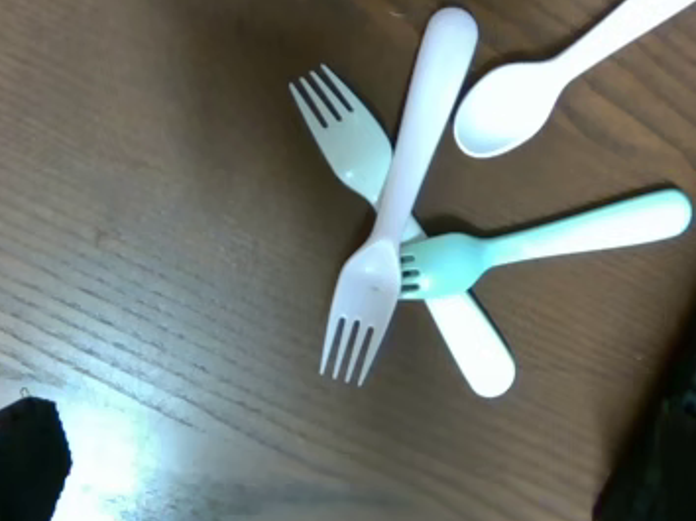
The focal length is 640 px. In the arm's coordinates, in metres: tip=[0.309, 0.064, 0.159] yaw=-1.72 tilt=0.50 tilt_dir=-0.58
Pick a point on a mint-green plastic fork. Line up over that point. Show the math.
Mint-green plastic fork: at (449, 260)
Where the gripper would land: (255, 287)
Offset right in the picture ≈ 0.078 m
Offset up in the picture ≈ 0.012 m
Picture right, in the arm's axes = (cos(yaw), sin(yaw)) = (cos(-1.72), sin(-1.72)) = (-0.149, -0.989)
Picture up, in the arm's axes = (-sin(yaw), cos(yaw)) = (0.989, -0.149)
Move = offset right × picture right + offset up × picture up = 0.078 × (-0.149, -0.989) + 0.012 × (0.989, -0.149) = (0.000, -0.079) m
Goal = tip + move = (0.309, 0.064) + (0.000, -0.079) = (0.309, -0.015) m
Length of the move = √(0.000² + (-0.079)²) = 0.079 m
Already lined up (within 0.02 m)? 0.079 ≥ 0.02, so no
